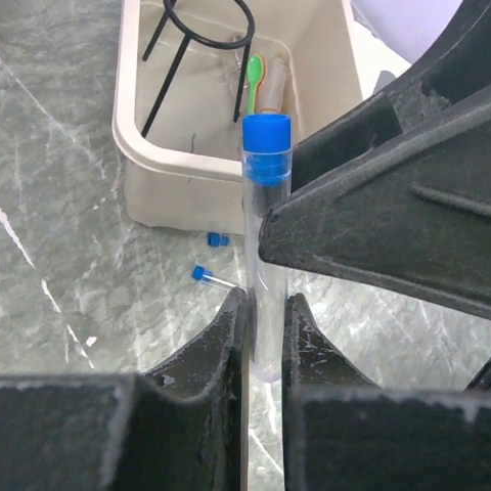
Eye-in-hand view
### Is the beige tub @ (165,173) on the gripper's right or left side? Tell me briefly.
The beige tub @ (165,173)? left.

### Distance, please: fingertips to the blue-capped vial @ (267,173). I need it in m. Tell me briefly.
My estimate: 0.060 m.

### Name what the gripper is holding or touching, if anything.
The gripper appears to be holding a clear tube with a blue cap.

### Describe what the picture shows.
Black gripper jaws are around a clear tube with a blue cap, above a grey marbled surface with a beige tub holding a black ring stand, a green spoon-like item and other objects.

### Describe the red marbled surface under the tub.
The marbled surface is grey with white veins, not red.

